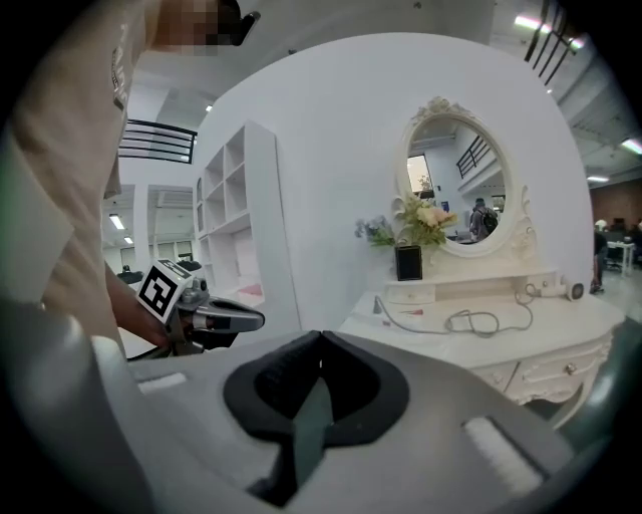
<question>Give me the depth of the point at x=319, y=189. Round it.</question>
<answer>Maybe 84 centimeters.</answer>
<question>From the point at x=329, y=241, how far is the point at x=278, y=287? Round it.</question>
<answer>I get 43 centimeters.</answer>
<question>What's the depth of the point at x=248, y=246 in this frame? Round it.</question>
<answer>The point at x=248, y=246 sits about 125 centimeters away.</answer>
